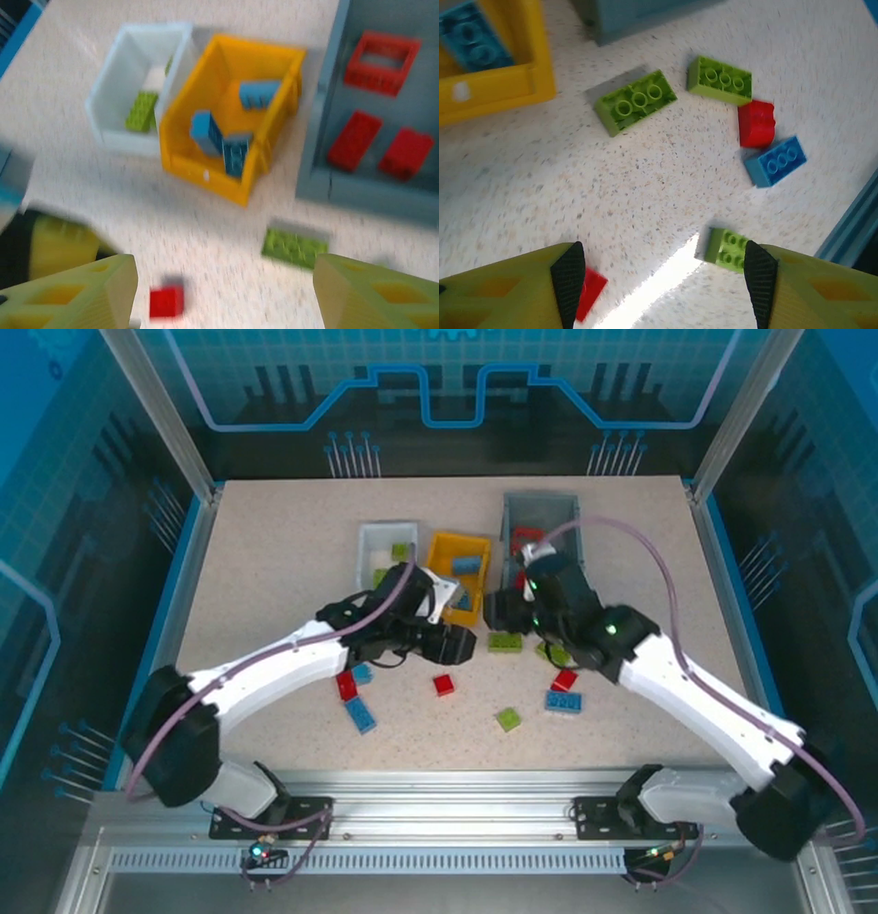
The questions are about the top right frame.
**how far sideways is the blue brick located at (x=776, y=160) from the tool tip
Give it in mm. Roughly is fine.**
112 millimeters to the right

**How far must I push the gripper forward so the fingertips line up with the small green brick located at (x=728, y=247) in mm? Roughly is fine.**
about 118 millimeters

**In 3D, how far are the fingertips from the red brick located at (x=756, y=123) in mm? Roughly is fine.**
about 224 millimeters

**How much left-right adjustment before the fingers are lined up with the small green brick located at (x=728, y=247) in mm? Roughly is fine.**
56 millimeters to the right

